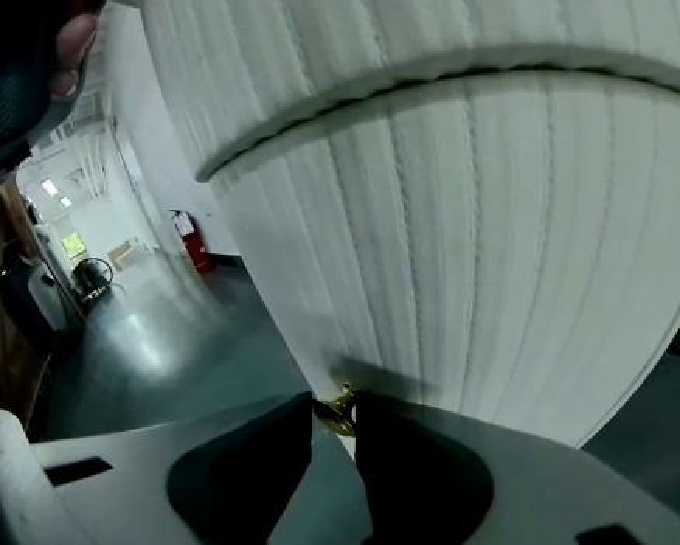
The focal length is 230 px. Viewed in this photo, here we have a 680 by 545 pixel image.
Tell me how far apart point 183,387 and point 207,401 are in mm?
151

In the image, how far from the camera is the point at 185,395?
636 millimetres

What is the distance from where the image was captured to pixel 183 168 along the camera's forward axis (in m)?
1.291

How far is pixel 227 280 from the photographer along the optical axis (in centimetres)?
139.0

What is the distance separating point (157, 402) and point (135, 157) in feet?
8.868

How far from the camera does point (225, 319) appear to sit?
98.6cm

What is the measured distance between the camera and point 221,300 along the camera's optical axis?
1162mm

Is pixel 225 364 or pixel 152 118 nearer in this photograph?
pixel 225 364

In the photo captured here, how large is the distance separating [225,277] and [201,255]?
0.373 m

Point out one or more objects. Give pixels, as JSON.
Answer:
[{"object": "drawer", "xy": [491, 250]}, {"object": "tiny gold knob", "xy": [336, 406]}]

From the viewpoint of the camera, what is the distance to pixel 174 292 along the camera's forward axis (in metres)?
1.489

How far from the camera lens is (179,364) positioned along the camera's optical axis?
0.784 m

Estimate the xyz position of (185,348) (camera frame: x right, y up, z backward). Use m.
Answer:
(-0.661, -0.322, -0.866)

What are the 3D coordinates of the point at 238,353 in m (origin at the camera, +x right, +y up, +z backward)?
(-0.363, -0.287, -0.769)

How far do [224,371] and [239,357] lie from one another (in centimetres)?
7.1

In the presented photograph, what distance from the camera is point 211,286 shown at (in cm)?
137.0
